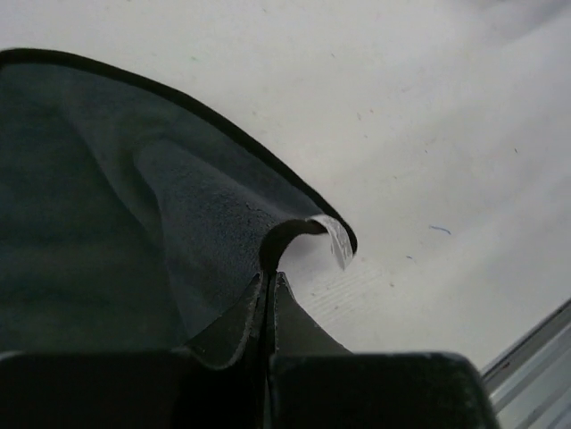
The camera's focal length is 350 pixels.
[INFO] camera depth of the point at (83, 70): 0.28 m
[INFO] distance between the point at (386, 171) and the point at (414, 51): 0.14 m
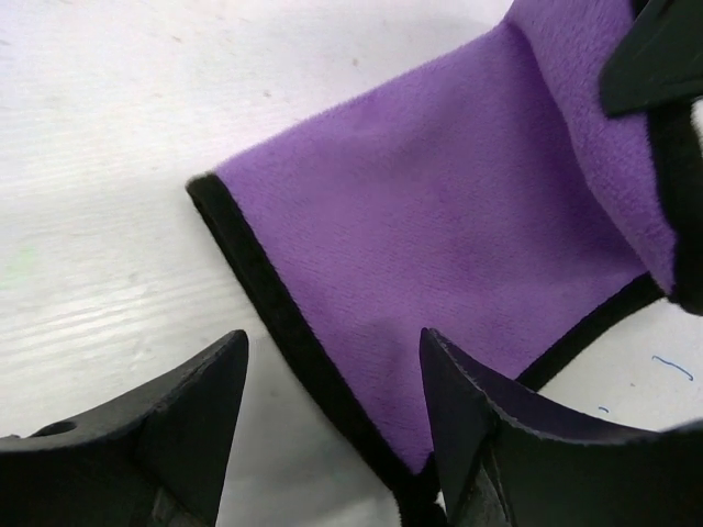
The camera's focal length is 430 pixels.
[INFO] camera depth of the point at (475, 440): 0.09 m
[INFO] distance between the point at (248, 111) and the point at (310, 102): 0.03 m
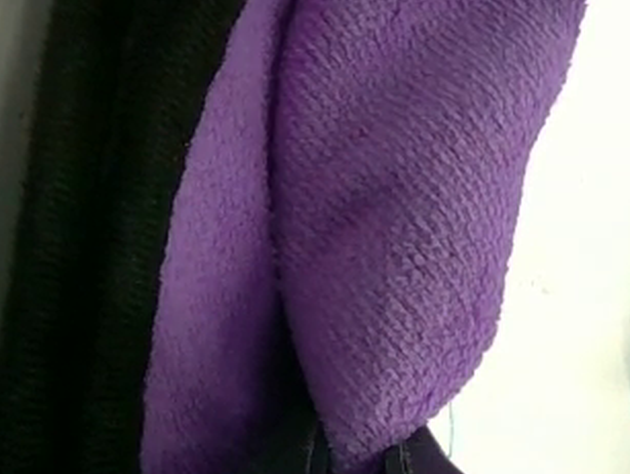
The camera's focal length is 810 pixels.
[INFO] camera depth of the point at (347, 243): 0.12 m
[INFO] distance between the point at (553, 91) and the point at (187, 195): 0.06 m
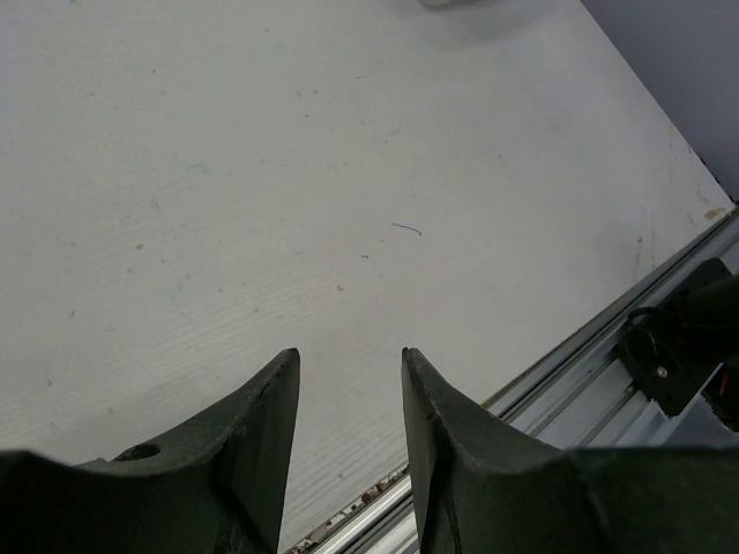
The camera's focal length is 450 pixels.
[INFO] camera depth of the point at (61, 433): 0.21 m
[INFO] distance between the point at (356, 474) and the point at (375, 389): 0.05 m
